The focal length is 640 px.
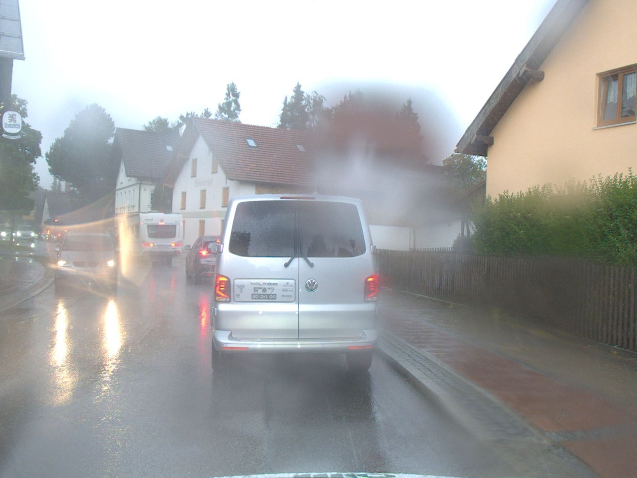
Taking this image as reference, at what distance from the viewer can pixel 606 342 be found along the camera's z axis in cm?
868

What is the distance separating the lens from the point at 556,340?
9470mm

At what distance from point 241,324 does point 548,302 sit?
5594mm

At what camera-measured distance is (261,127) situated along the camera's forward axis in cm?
4788

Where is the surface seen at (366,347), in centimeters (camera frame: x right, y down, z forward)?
(50, 107, 664)

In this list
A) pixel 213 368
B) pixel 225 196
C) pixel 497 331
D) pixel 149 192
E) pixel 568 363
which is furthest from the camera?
pixel 149 192

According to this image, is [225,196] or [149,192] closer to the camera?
[225,196]

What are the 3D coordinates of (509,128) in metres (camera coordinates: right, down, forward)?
(5.10, -2.81, 17.20)

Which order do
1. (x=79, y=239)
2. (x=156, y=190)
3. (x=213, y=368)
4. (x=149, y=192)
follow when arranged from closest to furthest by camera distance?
(x=213, y=368) → (x=79, y=239) → (x=156, y=190) → (x=149, y=192)

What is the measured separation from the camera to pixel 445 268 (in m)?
14.2

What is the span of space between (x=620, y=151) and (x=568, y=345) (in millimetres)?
6704

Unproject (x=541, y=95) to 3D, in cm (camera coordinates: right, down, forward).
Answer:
(561, -345, 1623)

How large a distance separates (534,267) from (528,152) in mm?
6852

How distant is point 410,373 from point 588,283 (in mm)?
3785

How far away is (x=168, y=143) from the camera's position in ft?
232

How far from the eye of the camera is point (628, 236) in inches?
332

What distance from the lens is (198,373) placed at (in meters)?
6.40

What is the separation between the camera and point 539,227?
10.7m

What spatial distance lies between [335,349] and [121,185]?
233 feet

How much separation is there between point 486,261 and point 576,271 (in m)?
2.99

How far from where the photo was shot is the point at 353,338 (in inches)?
262

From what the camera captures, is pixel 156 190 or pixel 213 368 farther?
pixel 156 190

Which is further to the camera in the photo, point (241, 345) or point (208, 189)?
point (208, 189)
